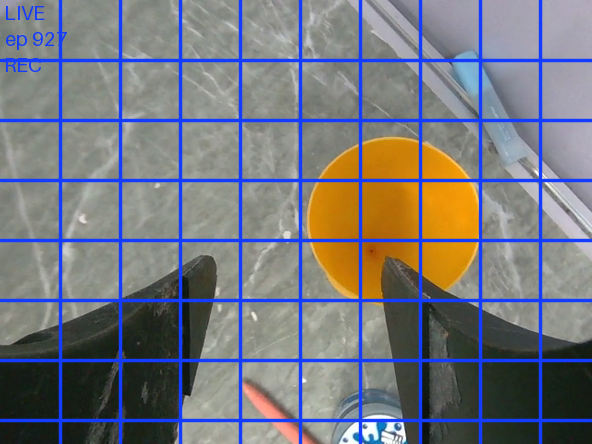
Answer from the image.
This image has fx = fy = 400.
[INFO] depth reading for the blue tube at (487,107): 0.370 m.
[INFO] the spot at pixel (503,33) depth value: 0.333 m.
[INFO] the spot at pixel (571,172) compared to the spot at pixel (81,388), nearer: The spot at pixel (81,388).
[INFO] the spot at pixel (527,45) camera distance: 0.318 m.
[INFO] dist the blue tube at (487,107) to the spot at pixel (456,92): 0.033 m.
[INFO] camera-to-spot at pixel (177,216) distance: 0.375 m.
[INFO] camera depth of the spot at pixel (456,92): 0.382 m.
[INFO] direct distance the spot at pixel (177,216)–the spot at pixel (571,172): 0.367 m.
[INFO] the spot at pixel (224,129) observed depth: 0.389 m.
